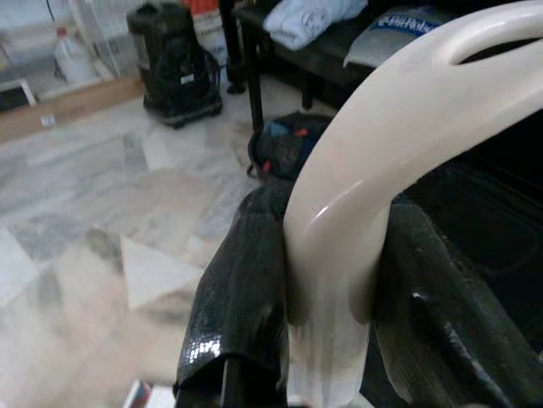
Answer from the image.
Prompt: Is the distance from the camera to pixel (349, 67) greater than the distance to pixel (33, 215)? Write 1 for yes and 0 for no.
Response: 0

Prompt: What's the distance from my viewpoint to pixel (117, 295) (millimeters)?
Response: I'd estimate 883 millimetres.

Prompt: What is the distance between the camera and pixel (92, 395) (millimeters)?
Response: Depth: 743 millimetres.

Prompt: Which is farther from the spot the photo was taken from, pixel (253, 21) or pixel (97, 325)?
Response: Pixel (253, 21) is the farther one.

Prompt: What's the range from the camera to pixel (13, 319) (millimeters)?
Response: It's about 856 millimetres away.

